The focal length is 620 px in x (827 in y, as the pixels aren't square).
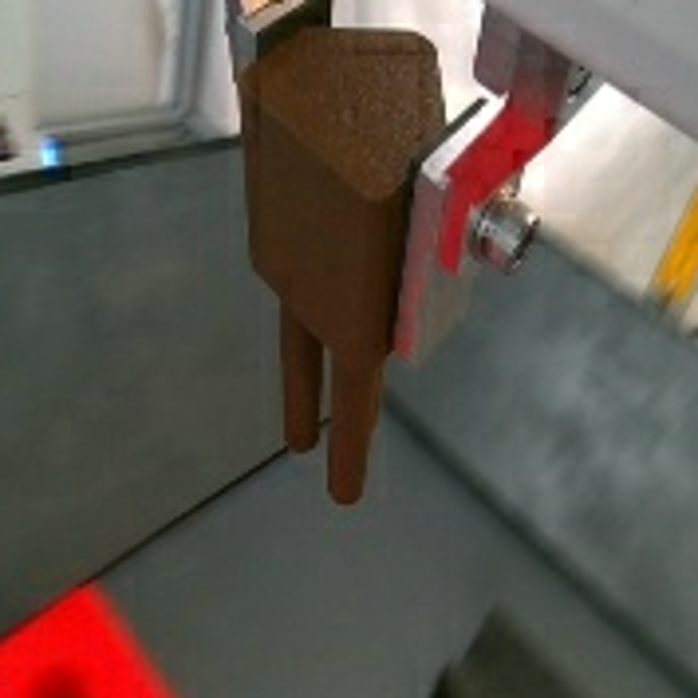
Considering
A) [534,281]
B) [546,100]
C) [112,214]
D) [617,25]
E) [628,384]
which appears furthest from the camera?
[534,281]

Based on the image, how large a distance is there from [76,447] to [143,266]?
0.12 m

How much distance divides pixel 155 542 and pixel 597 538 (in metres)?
0.39

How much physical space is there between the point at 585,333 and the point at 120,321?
43.5cm

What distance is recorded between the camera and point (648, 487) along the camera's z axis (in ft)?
1.86

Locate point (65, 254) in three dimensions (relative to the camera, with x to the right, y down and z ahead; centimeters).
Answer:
(-20.2, -5.1, 42.8)

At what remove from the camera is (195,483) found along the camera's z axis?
489 millimetres

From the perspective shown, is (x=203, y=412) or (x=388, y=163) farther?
(x=203, y=412)

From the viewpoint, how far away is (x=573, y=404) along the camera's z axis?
602 mm

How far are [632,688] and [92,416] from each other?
0.45 meters

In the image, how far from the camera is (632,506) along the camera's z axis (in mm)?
564

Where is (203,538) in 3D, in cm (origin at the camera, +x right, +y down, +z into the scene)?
(-11.5, 11.2, 47.8)

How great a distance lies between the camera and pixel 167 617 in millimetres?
424

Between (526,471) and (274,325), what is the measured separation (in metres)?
0.26

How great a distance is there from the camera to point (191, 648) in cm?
41.5

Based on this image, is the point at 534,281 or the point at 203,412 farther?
the point at 534,281

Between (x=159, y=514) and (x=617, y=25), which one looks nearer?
(x=617, y=25)

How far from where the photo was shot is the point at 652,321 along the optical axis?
0.61 m

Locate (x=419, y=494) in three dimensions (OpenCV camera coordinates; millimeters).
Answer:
(66, 103, 583)

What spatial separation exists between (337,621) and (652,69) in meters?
0.43

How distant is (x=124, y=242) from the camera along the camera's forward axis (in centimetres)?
46.3

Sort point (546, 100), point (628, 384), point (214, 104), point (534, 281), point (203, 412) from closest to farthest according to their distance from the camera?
point (546, 100)
point (203, 412)
point (628, 384)
point (534, 281)
point (214, 104)

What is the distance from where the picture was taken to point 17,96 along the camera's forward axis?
21.65 inches
